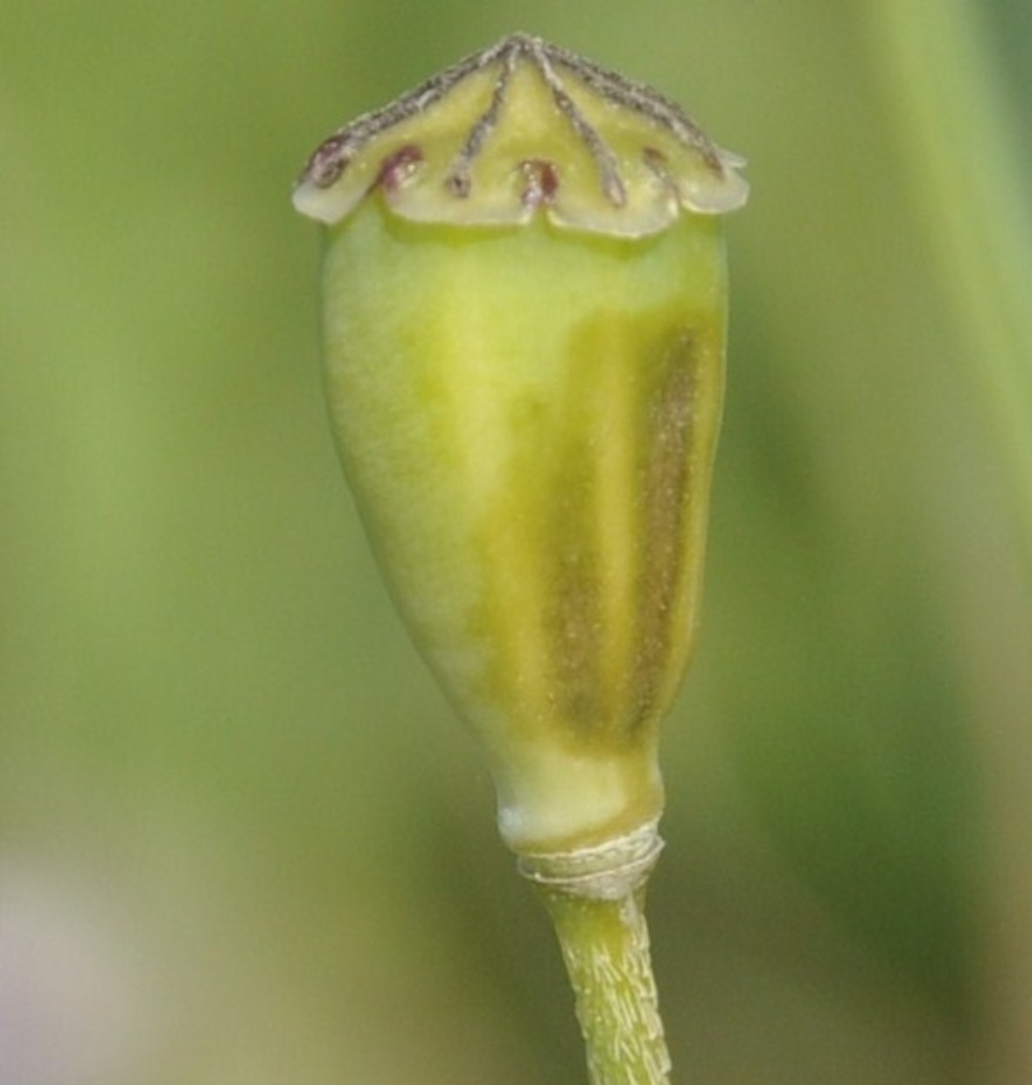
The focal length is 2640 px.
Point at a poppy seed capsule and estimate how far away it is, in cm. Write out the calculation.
Location: (532, 412)
Endpoints: (504, 42), (588, 873)
Span in pixels = sqrt((588 - 504)^2 + (873 - 42)^2) = 835 px
Real span ≈ 1.7 cm
Distance from the camera = focal length * real span / span in pixels = 2640 * 1.7 / 835 = 5.4 cm
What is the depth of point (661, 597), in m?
0.056
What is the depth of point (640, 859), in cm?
5.7
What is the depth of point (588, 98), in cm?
5.4
